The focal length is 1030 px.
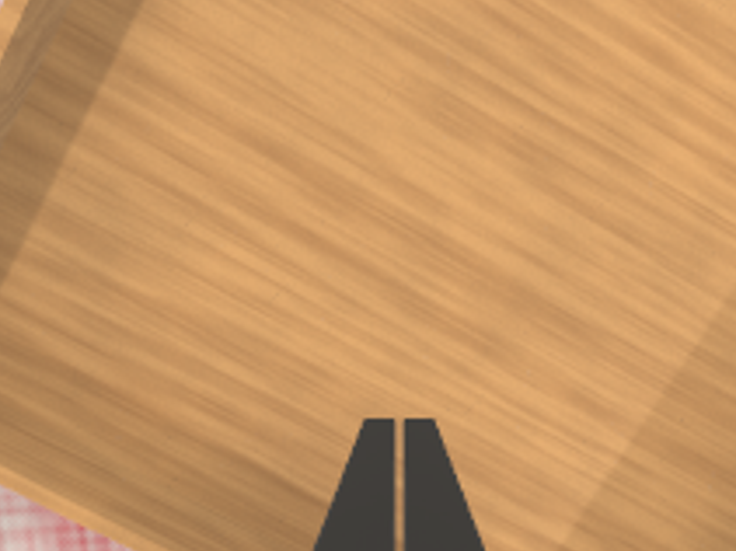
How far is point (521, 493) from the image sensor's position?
0.28 meters

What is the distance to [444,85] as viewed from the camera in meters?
0.26

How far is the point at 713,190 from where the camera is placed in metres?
0.26

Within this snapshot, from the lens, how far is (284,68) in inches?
10.03

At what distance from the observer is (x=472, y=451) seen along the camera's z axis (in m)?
0.28
